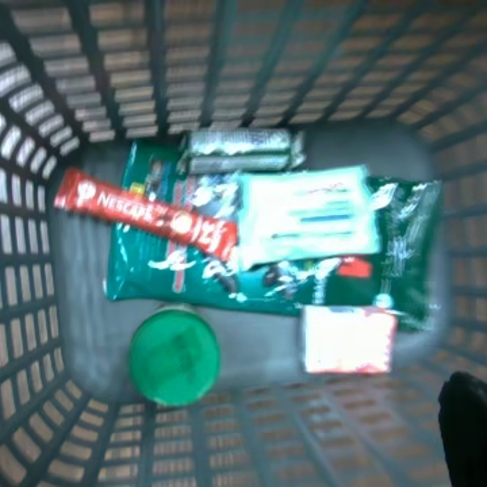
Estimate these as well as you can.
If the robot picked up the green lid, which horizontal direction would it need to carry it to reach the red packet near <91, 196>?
Left.
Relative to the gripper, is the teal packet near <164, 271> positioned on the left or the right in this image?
Left.
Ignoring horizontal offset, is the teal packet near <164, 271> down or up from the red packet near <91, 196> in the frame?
Down.
